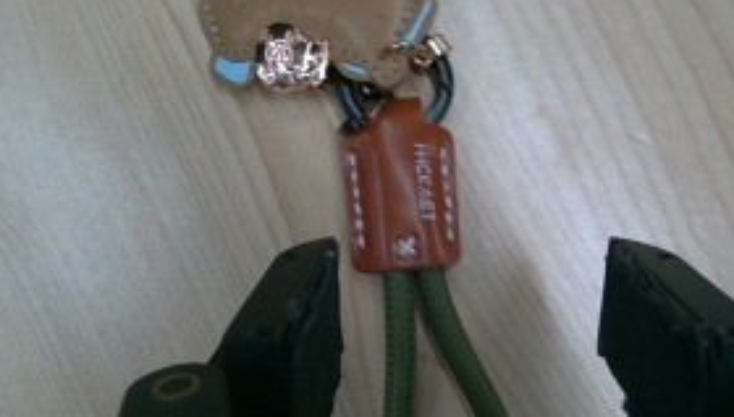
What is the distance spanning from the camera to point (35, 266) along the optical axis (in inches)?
5.80

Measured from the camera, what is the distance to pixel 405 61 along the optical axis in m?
0.13

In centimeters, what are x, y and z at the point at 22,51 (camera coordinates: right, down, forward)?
(-8.5, -3.9, 15.3)

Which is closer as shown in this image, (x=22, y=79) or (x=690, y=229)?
(x=690, y=229)

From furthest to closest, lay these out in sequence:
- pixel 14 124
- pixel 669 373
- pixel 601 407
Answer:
pixel 14 124 → pixel 601 407 → pixel 669 373

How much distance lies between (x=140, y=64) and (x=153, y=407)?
0.11m

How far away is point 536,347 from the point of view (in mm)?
132

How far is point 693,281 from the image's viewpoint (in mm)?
78

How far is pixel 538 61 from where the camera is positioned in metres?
0.14

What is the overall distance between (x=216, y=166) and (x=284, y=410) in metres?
0.09

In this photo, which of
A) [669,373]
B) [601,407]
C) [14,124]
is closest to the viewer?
[669,373]

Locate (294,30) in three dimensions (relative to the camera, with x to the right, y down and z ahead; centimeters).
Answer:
(-1.6, -4.0, 13.4)

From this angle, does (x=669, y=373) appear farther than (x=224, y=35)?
No

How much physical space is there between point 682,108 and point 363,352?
0.321ft

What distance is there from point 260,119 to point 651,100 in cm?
9.6

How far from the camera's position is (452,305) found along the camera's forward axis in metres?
0.13

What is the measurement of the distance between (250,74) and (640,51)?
9.4cm

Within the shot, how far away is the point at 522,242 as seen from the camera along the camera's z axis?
5.31 inches

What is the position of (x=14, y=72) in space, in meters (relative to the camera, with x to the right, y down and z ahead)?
(-0.087, -0.033, 0.152)

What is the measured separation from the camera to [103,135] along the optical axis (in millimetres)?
149

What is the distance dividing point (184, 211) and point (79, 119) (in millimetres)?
35

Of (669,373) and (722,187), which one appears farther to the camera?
(722,187)

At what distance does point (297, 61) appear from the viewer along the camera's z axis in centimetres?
13.3
